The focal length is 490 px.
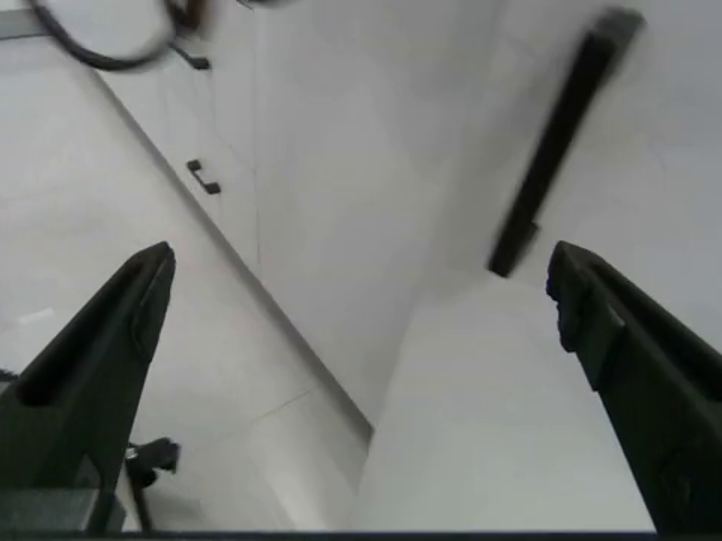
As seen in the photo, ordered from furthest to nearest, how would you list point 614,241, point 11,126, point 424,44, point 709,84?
1. point 11,126
2. point 424,44
3. point 614,241
4. point 709,84

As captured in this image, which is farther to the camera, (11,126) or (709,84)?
(11,126)

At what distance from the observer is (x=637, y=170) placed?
0.280 meters

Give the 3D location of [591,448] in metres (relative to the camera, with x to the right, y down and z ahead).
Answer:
(0.165, 0.128, 0.362)

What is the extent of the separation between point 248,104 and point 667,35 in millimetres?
576

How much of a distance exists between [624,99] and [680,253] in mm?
88

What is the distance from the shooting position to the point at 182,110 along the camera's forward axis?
0.932m

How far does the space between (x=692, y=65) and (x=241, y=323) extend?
770mm

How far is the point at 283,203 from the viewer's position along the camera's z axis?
73.7cm

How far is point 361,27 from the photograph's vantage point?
0.442 m

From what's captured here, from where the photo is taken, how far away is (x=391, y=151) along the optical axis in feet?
1.539

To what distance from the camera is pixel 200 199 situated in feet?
3.431

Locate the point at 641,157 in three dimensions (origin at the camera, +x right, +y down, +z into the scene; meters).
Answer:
(0.151, -0.062, 0.276)

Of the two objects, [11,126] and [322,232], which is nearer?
[322,232]

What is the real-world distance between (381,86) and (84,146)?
1.074 metres

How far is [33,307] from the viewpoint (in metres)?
0.873

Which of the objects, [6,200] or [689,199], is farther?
[6,200]

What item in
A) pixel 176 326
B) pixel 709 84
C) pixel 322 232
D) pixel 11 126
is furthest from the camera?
pixel 11 126

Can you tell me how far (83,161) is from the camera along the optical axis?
117.5 cm

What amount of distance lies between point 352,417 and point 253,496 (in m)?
0.187

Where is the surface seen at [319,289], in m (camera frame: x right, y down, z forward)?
(-0.064, 0.029, 0.735)

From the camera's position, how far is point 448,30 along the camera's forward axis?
1.180 ft

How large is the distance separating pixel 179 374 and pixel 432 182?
585mm
